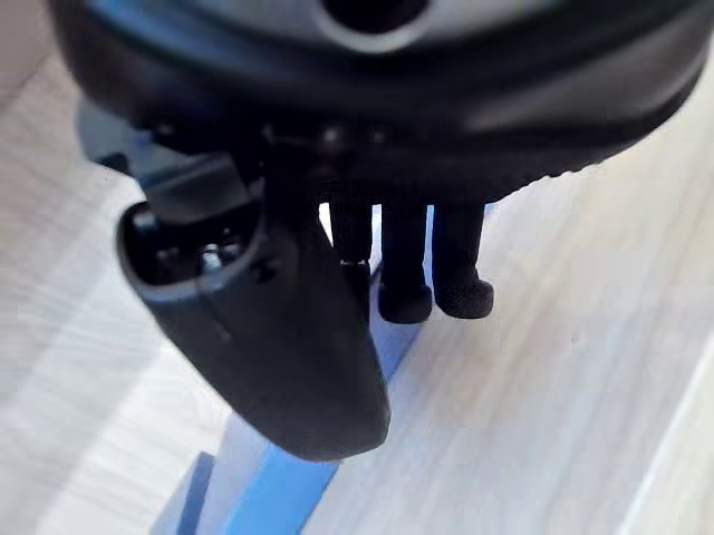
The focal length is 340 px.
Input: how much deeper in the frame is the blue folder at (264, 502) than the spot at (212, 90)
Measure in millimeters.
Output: 107
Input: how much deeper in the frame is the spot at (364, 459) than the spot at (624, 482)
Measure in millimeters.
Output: 87
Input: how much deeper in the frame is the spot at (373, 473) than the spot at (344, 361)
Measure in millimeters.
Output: 93
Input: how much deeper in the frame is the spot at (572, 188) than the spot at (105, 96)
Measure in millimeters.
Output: 108
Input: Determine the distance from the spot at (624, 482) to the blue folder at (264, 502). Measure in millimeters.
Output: 135
